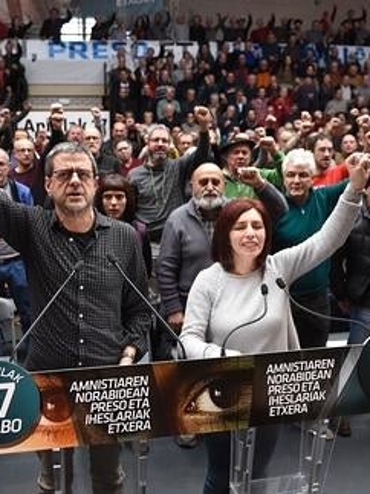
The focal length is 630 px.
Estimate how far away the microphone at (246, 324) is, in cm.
199.6
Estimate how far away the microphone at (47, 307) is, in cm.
195.4
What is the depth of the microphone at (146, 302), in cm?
200.7
